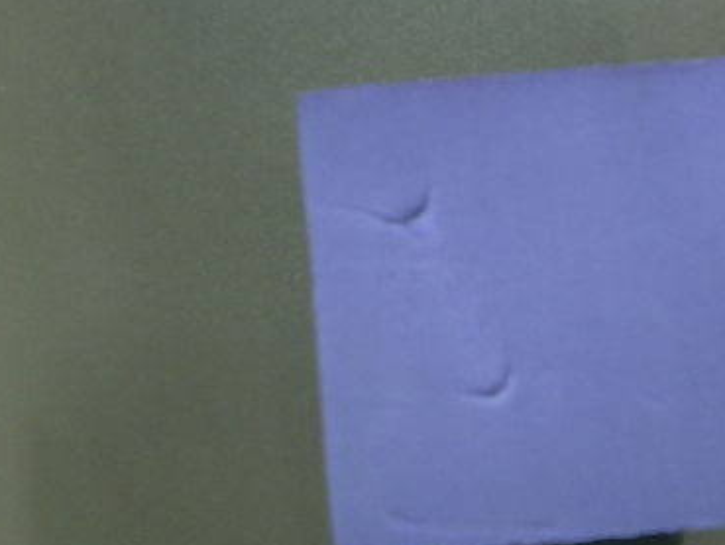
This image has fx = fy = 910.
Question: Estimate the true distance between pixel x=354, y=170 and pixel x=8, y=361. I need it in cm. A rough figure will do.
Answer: 10 cm

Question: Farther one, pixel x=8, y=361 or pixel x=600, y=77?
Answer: pixel x=8, y=361

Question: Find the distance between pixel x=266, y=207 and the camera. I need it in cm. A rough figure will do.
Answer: 18 cm

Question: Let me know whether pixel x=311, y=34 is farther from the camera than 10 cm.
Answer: yep

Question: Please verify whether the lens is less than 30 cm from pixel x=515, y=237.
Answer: yep

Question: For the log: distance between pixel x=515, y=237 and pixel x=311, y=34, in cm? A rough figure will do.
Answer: 8 cm

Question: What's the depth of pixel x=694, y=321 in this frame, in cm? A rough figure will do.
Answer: 11 cm

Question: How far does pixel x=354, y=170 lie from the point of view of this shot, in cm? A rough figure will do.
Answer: 12 cm

